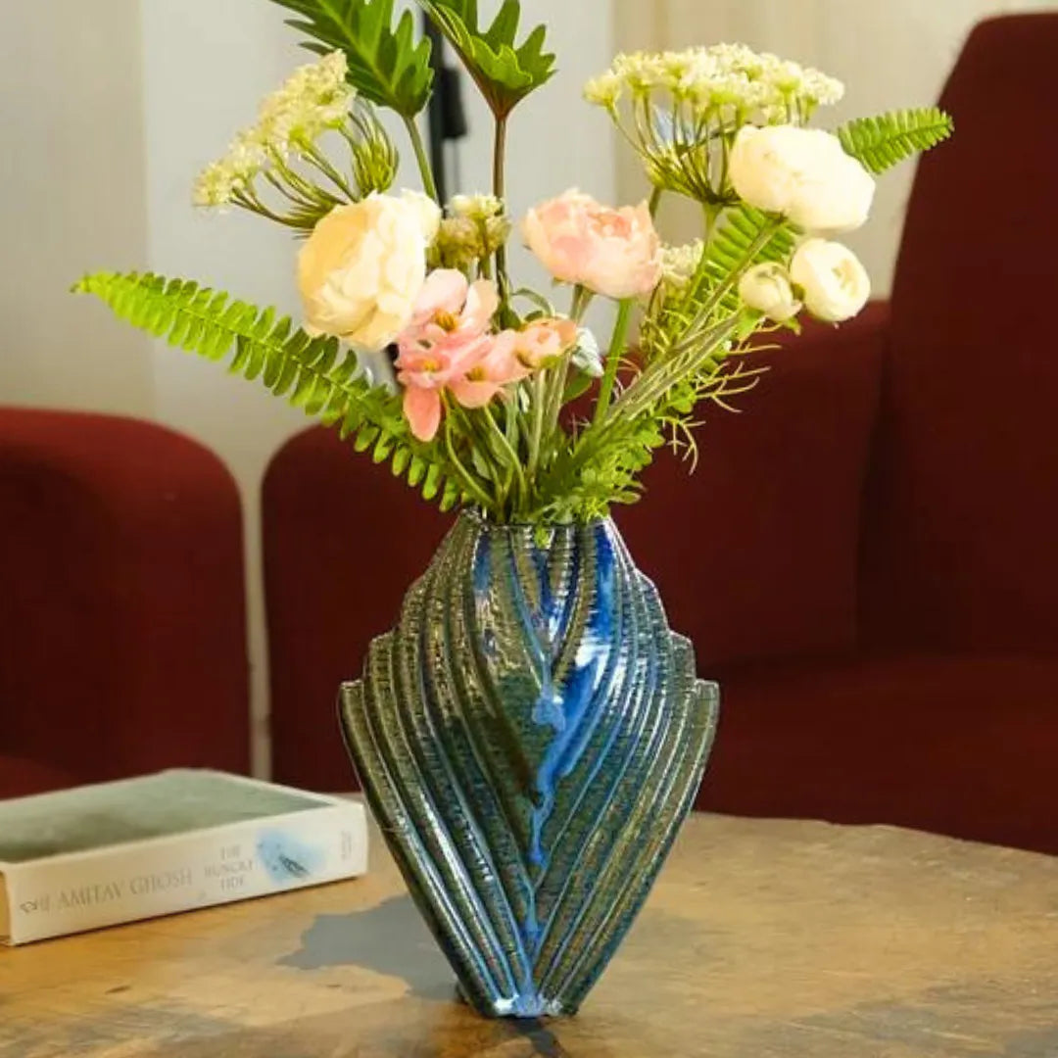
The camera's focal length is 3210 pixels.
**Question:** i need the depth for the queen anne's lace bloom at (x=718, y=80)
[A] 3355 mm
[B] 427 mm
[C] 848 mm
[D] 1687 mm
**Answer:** D

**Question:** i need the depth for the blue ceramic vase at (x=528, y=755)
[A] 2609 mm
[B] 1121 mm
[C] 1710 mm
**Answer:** C

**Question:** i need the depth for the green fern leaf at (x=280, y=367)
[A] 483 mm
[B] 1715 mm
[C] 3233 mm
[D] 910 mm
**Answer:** B

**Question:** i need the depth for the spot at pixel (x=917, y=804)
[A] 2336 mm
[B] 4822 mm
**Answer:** A

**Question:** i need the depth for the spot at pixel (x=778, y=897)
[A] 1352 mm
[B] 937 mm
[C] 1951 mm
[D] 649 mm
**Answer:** C

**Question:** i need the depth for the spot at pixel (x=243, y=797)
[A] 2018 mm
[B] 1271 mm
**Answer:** A

